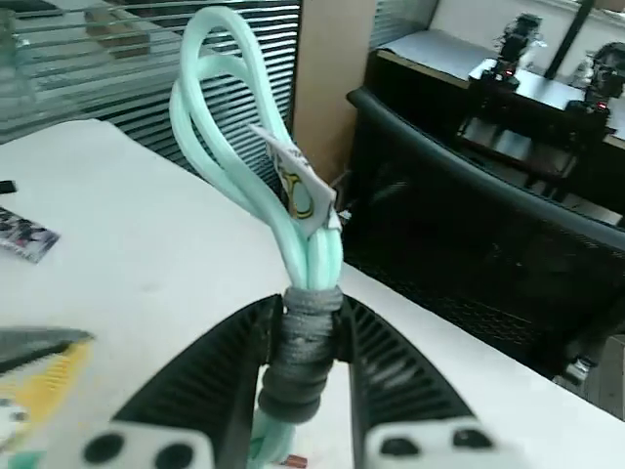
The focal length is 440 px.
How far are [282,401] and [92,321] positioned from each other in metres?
0.41

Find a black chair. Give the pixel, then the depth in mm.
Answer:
(458,244), 615 mm

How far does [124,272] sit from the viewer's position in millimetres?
528

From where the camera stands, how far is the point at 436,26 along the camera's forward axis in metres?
1.71

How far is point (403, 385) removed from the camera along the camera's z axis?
0.10m

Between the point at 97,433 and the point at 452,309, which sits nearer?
the point at 97,433

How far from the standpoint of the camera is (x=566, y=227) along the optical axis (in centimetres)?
47.1

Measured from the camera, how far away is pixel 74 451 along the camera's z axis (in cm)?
7.2

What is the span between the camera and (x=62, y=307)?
0.47m

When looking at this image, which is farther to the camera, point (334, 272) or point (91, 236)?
point (91, 236)

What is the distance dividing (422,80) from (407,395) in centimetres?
145.7

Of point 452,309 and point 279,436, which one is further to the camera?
point 452,309

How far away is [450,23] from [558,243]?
1.45 meters

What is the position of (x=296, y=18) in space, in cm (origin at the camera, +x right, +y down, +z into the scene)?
(-5.9, -50.7, 103.6)

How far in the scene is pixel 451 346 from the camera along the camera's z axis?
54.2 cm

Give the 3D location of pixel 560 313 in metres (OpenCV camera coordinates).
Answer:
(0.319, 0.105, 0.592)

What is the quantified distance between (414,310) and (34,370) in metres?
0.43

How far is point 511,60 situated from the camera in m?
1.01

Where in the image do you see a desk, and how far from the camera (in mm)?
[439,55], 1482 mm
